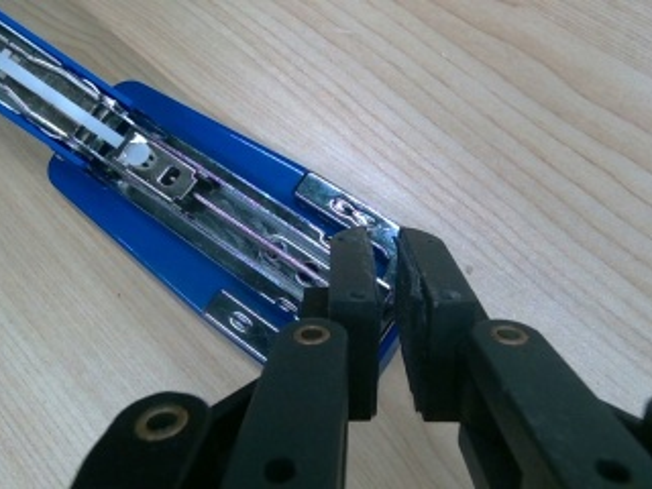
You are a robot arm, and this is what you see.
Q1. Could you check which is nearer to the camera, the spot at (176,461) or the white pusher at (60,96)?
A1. the spot at (176,461)

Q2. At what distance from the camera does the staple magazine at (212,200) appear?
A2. 12.9 centimeters

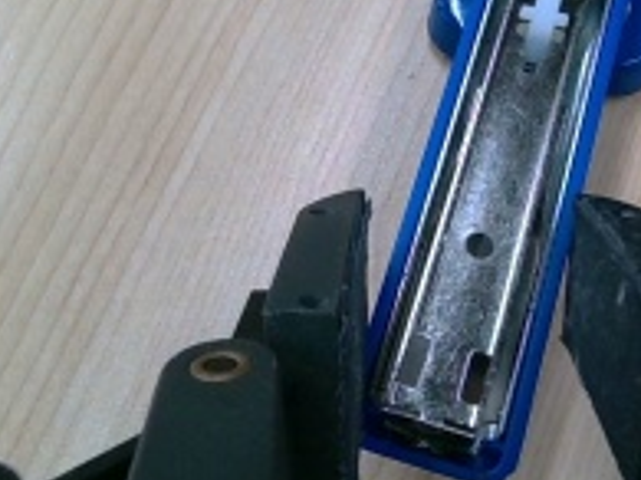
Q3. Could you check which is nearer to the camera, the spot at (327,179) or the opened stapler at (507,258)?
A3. the opened stapler at (507,258)

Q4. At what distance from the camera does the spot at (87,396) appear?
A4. 14.2 centimeters

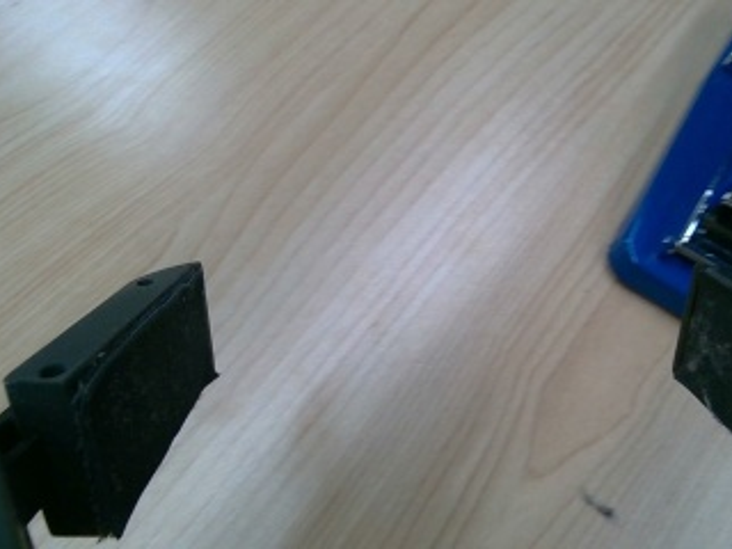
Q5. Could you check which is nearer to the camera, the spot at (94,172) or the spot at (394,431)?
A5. the spot at (394,431)

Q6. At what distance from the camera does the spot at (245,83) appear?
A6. 18.8 centimeters

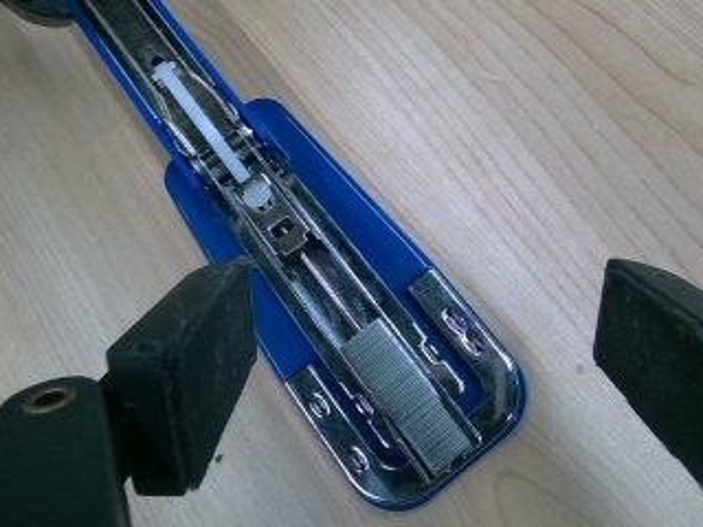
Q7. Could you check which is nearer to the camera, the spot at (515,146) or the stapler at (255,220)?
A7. the stapler at (255,220)

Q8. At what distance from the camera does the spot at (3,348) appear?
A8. 17.0 centimeters

